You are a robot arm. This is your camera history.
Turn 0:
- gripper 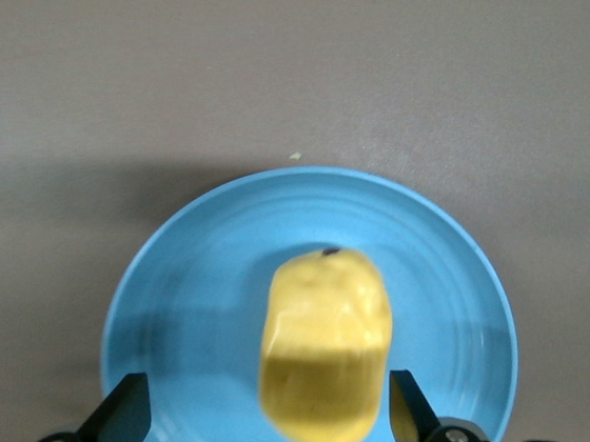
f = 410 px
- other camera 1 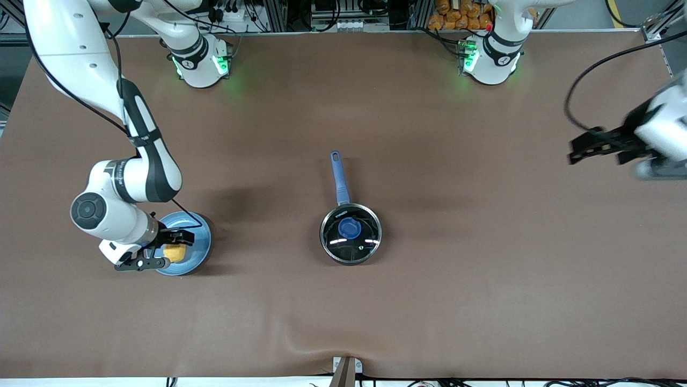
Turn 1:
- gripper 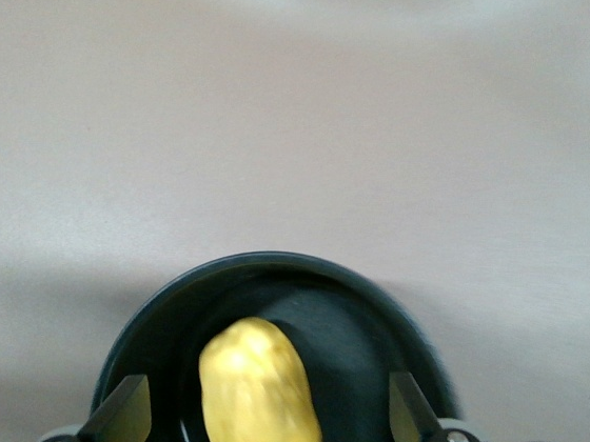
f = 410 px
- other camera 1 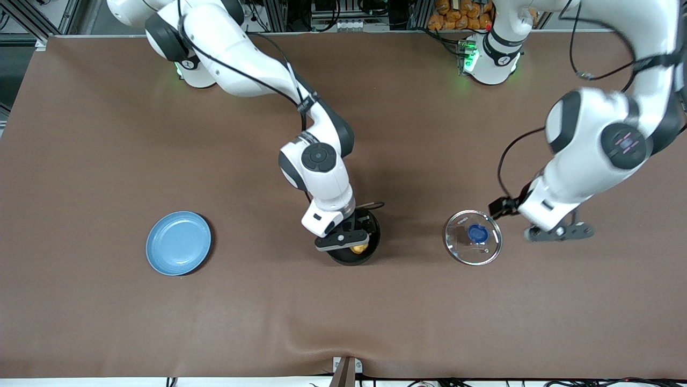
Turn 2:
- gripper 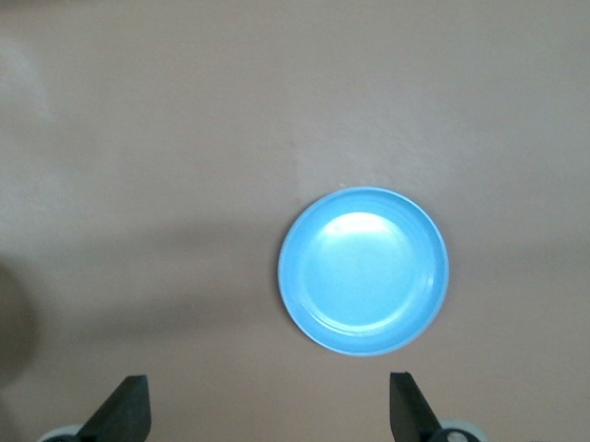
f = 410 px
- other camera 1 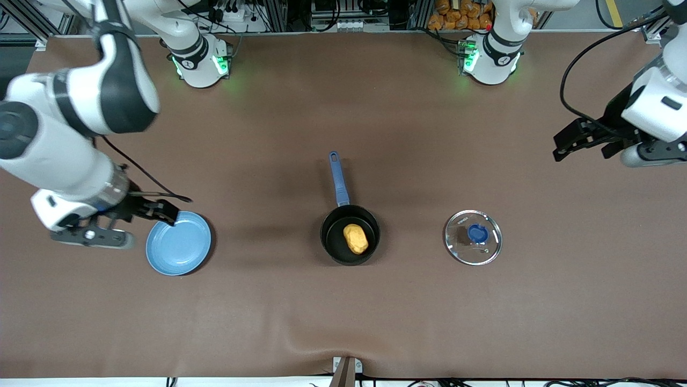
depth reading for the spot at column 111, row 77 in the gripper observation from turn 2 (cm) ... 46.9
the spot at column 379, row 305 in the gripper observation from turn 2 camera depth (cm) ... 48.3
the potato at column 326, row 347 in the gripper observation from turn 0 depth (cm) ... 16.6
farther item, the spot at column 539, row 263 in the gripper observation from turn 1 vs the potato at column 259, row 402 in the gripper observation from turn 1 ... spot at column 539, row 263 in the gripper observation from turn 1
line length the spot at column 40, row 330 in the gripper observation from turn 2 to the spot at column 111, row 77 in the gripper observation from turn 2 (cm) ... 31.1
